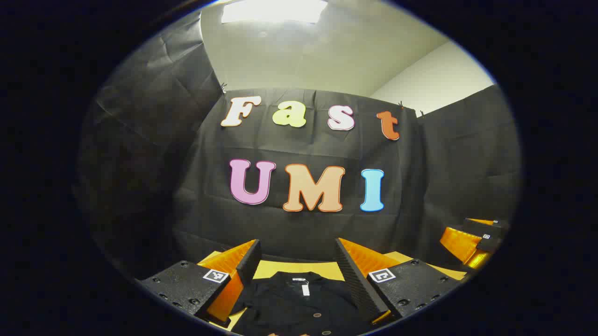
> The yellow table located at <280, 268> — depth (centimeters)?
The camera is 54.2 centimeters from the yellow table located at <280, 268>.
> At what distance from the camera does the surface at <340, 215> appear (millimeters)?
Approximately 758 millimeters.
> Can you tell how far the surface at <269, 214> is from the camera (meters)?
About 0.772 meters.
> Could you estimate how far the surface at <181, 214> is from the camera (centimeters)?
Depth: 69.6 centimeters.
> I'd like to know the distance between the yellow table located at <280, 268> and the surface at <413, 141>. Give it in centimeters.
Best guess: 114.2 centimeters.
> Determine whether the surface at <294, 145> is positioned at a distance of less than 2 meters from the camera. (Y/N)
Y.
